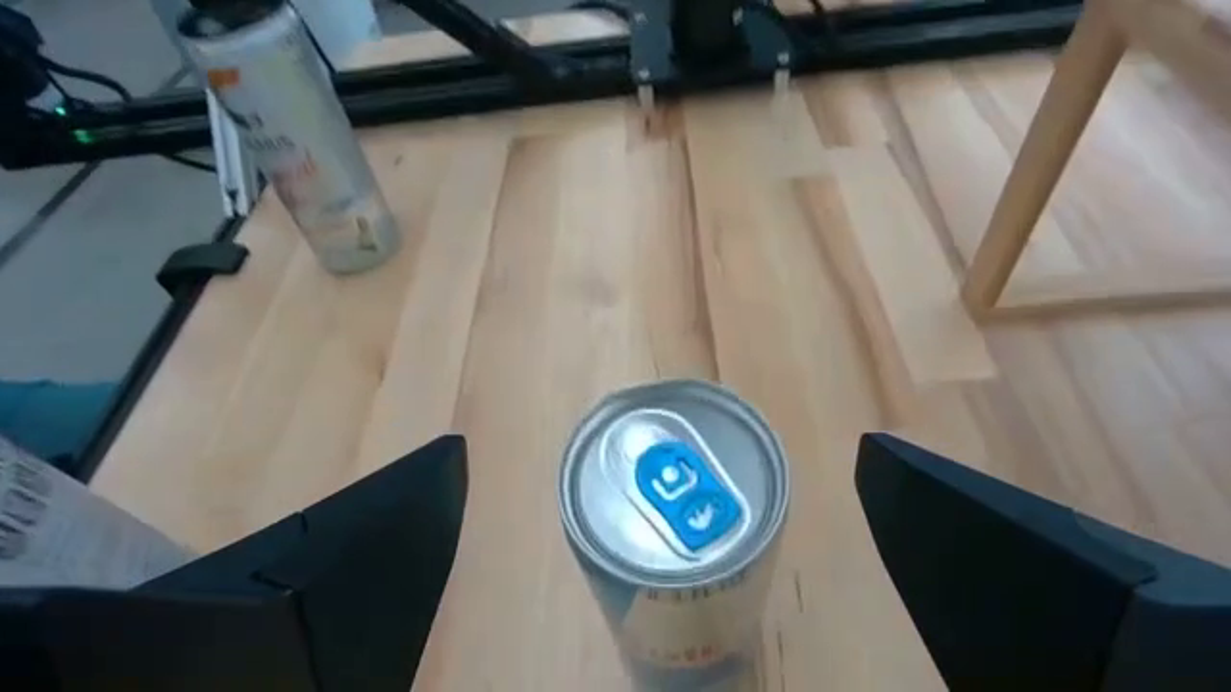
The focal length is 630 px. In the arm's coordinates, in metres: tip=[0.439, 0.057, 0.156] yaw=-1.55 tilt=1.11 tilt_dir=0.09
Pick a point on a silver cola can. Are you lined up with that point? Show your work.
Silver cola can: at (674, 469)
Going straight down, the gripper lands at: (678, 532)
Error right in the picture ≈ -0.001 m
Error up in the picture ≈ 0.015 m
Picture right, in the arm's axes = (cos(yaw), sin(yaw)) = (cos(-1.55), sin(-1.55)) = (0.021, -1.000)
Picture up, in the arm's axes = (-sin(yaw), cos(yaw)) = (1.000, 0.021)
Move = error right * picture right + error up * picture up = -0.001 * (0.021, -1.000) + 0.015 * (1.000, 0.021) = (0.015, 0.001) m
Target = tip + move = (0.439, 0.057) + (0.015, 0.001) = (0.454, 0.058) m
Distance to move = sqrt(0.015^2 + 0.001^2) = 0.015 m
Lined up (within 0.02 m)? 0.015 < 0.02, so yes
